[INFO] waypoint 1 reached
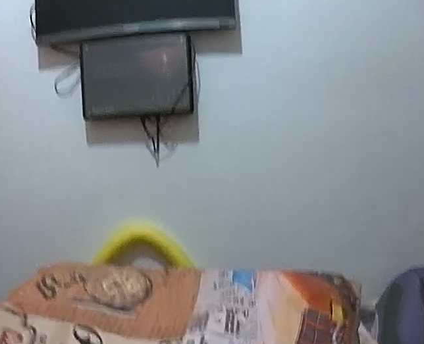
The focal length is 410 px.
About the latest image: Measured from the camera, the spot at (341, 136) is 1.49 m away.
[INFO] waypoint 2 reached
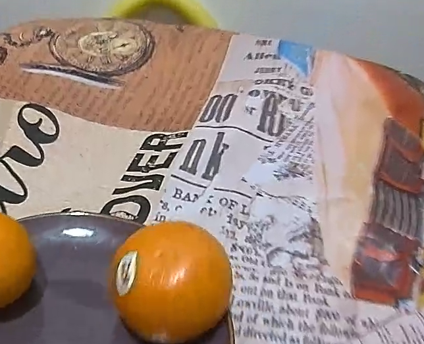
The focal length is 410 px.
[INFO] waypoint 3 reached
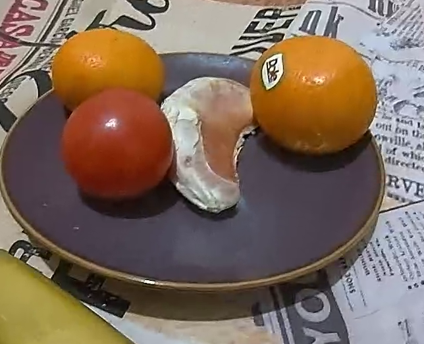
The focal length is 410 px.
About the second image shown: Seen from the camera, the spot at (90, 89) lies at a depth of 0.44 m.
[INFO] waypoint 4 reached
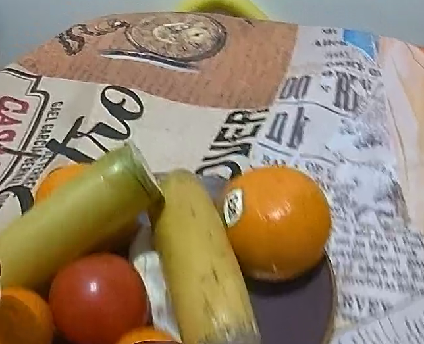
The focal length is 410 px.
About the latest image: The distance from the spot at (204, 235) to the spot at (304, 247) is 0.05 m.
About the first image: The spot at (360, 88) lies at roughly 1.47 m from the camera.
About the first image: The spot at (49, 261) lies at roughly 1.52 m from the camera.
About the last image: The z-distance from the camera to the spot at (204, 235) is 0.19 m.
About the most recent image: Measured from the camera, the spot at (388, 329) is 0.20 m away.
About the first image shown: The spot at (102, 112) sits 1.39 m from the camera.
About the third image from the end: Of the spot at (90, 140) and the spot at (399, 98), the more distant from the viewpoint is the spot at (399, 98).
